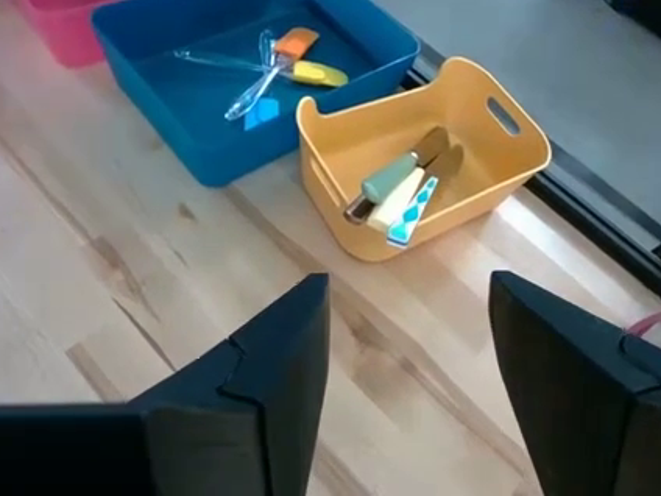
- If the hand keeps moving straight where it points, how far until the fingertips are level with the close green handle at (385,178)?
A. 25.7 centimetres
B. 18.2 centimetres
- A
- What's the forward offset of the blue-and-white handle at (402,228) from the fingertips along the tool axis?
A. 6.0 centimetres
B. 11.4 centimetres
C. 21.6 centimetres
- C
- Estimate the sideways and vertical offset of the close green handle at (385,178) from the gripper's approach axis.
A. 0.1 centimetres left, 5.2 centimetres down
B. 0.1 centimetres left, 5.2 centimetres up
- A
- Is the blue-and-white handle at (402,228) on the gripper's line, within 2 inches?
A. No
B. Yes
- A
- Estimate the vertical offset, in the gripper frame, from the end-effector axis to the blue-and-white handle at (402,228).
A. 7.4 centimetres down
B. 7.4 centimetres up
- A
